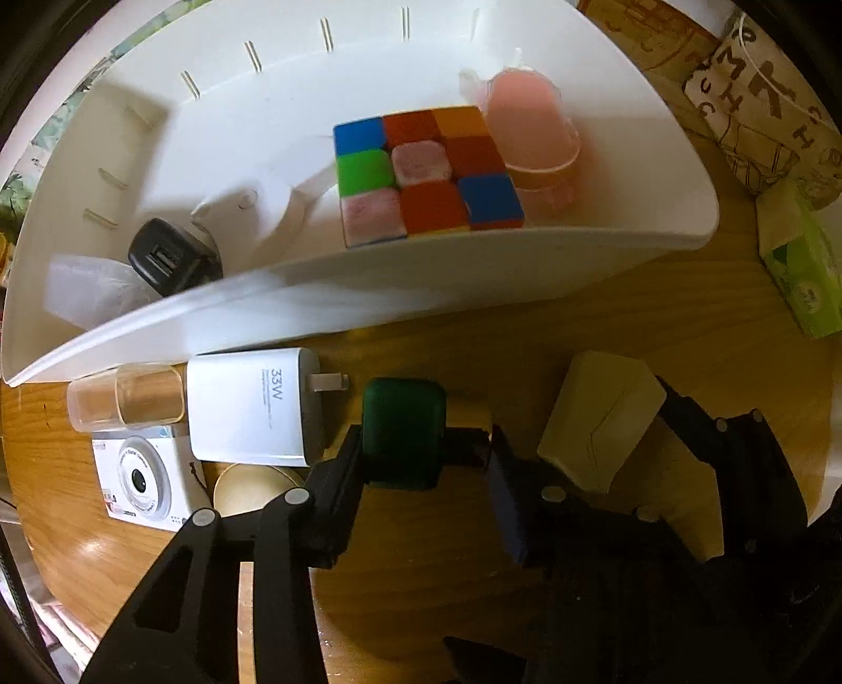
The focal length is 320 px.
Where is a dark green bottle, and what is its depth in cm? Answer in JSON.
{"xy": [402, 431], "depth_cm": 9.8}
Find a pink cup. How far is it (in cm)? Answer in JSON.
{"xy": [526, 131], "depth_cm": 10.5}
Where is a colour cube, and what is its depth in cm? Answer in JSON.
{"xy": [421, 173], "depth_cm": 8.8}
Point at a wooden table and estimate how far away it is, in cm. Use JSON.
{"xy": [605, 337], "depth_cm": 13.8}
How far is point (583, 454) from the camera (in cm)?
10.5
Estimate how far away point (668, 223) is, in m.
0.145
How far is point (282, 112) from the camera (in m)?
0.151
